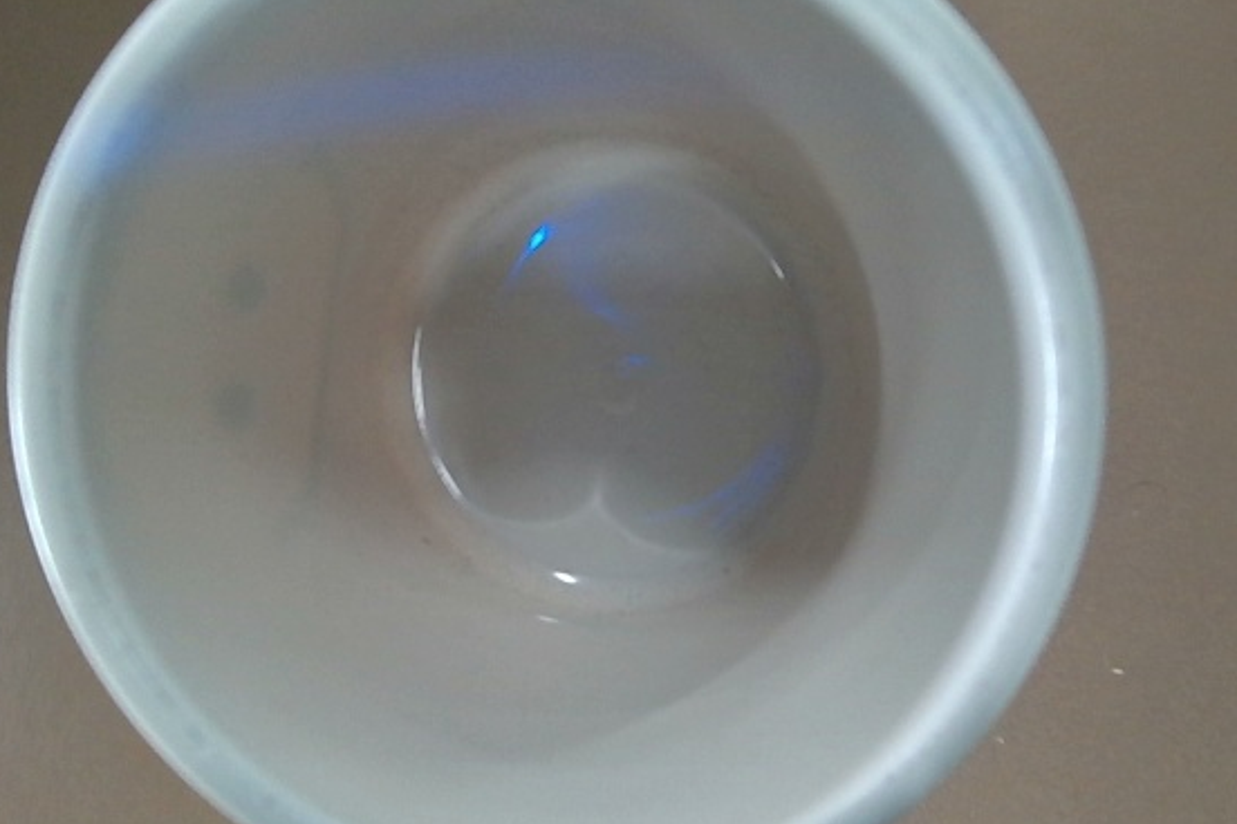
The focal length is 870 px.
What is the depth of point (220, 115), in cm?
9.0
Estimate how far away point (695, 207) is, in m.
0.156
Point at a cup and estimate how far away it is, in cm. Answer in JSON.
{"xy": [559, 357], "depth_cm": 16.1}
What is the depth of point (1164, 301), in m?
0.157
